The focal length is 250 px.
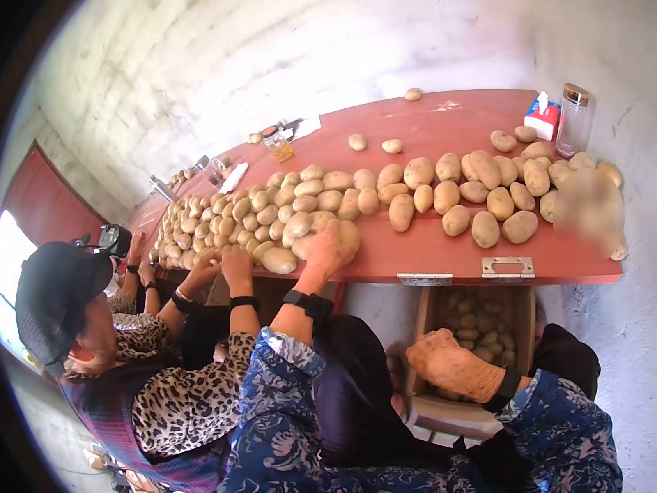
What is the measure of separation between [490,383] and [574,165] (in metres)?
0.448

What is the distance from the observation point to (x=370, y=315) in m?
0.843

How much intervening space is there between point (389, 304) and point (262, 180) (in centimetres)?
65.7

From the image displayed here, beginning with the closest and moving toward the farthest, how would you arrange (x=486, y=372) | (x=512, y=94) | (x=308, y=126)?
(x=486, y=372)
(x=512, y=94)
(x=308, y=126)

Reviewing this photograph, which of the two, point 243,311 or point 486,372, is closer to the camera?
point 486,372

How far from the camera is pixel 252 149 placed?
3.661ft

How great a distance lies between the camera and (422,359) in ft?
1.000

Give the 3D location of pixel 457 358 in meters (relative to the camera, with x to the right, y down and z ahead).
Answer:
(0.152, 0.137, 0.255)

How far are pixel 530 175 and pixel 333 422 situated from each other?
58.9 centimetres

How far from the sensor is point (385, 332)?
2.609 feet

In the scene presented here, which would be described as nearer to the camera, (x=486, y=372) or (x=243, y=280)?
(x=486, y=372)

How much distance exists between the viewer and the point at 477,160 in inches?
16.53

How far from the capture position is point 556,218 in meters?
0.321

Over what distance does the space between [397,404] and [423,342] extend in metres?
0.381

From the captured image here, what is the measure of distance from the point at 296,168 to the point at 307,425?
788mm

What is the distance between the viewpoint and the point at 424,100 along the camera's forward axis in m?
0.764

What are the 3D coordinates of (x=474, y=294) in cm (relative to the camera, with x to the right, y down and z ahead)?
(45.8, 15.3, 69.4)

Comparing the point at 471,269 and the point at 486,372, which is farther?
the point at 471,269

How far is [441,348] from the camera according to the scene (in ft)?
0.935

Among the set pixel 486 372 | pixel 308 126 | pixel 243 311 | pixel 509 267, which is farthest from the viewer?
pixel 308 126

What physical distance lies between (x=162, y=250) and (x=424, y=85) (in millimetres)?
1164

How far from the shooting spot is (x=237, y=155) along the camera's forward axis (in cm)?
118.9

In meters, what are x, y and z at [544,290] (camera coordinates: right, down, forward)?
(0.696, 0.143, 0.590)
